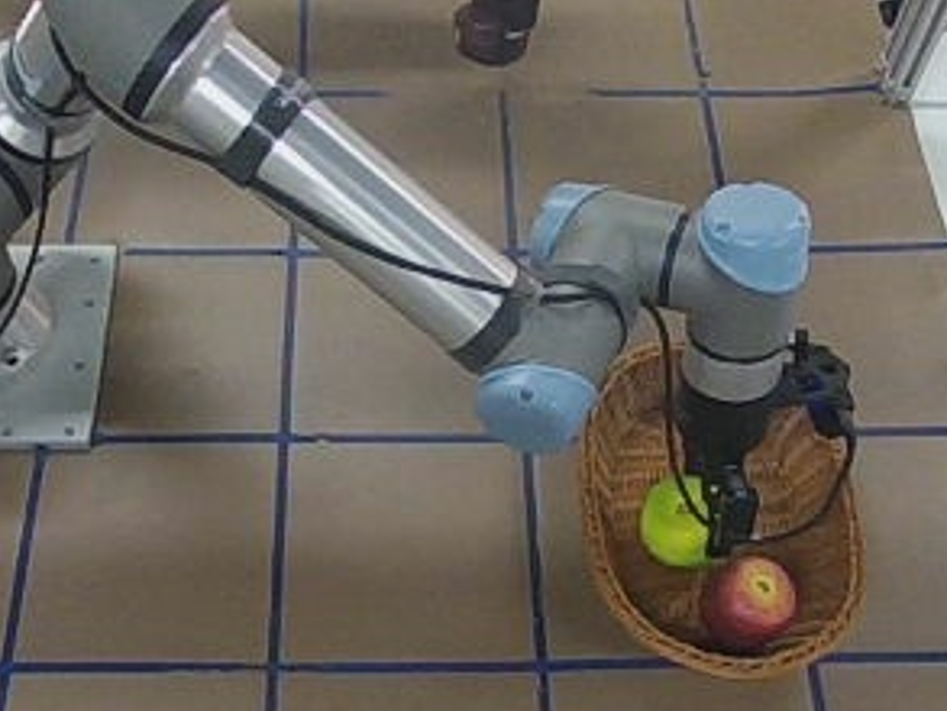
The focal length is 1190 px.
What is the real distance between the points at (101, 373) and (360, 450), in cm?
28.0
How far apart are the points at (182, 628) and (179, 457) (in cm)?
18.6
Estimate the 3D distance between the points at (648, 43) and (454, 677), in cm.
86.1
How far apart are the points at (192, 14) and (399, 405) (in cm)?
54.2
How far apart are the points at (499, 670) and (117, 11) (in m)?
0.622
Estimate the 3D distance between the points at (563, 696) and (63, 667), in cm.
44.7
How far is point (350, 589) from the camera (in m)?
1.101
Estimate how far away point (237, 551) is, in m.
1.122
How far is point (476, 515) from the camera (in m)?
1.144
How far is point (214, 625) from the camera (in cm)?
108.6
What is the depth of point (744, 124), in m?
1.396
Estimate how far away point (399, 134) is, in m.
1.385
